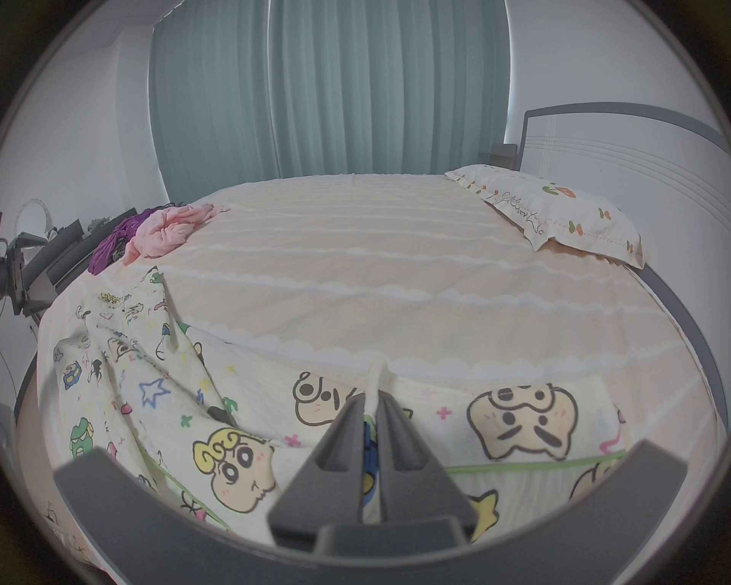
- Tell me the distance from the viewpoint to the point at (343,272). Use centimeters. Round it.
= 22
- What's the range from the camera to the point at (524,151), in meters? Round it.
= 0.73
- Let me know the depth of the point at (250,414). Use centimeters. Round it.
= 10
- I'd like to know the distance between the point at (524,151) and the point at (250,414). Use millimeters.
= 1393
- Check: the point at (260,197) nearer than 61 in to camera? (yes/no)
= Yes
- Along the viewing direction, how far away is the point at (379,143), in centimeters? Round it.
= 114
